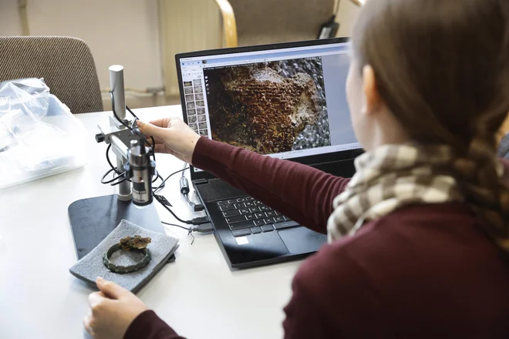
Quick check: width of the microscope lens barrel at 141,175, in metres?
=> Approximately 0.029 m
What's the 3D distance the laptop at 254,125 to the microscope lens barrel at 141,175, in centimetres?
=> Approximately 34.2 cm
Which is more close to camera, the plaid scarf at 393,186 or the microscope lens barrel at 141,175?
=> The plaid scarf
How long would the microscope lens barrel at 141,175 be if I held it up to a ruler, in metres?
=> Approximately 0.084 m
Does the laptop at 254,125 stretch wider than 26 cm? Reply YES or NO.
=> YES
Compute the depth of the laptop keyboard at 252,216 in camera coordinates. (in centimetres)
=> Approximately 123.9 cm
